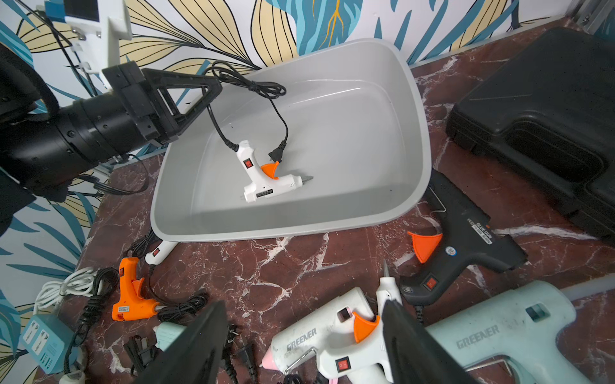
Would cropping away the right half of this picture keep the part of the black case @ (537, 117) in view? -> No
Which is nearer the right edge of the frame, the black glue gun @ (468, 244) or the white hot melt glue gun @ (267, 186)? -> The black glue gun
Which direction, right or left as seen in the image, should the white hot melt glue gun @ (267, 186) be nudged to get it closer to the black glue gun @ (468, 244)? -> Right
